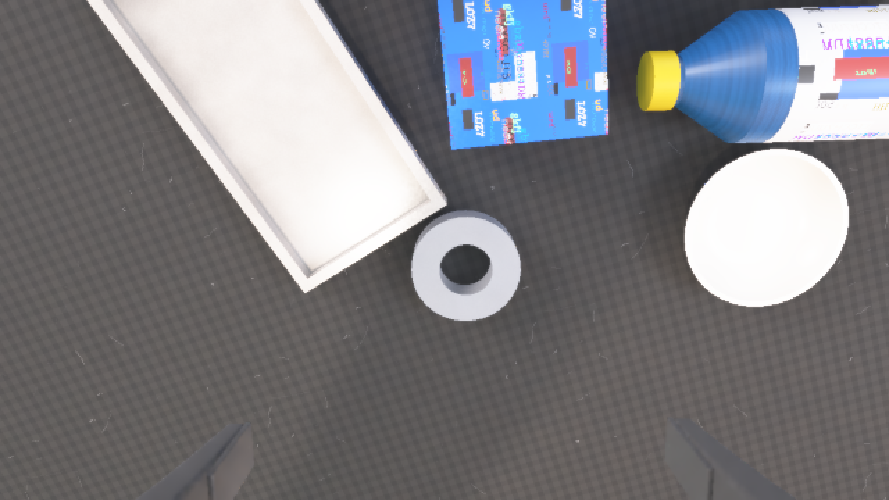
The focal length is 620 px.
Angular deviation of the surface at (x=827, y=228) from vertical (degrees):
35
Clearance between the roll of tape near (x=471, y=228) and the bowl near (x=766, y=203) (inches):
3.8
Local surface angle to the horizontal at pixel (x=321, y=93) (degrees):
0
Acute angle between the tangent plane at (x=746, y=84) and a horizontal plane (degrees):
34
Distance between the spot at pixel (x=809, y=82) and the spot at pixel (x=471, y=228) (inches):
7.3
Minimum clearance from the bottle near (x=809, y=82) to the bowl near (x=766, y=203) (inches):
0.3
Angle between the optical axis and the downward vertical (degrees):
16
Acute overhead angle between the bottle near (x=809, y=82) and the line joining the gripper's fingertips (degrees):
1
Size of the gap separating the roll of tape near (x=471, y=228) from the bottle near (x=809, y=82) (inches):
4.0
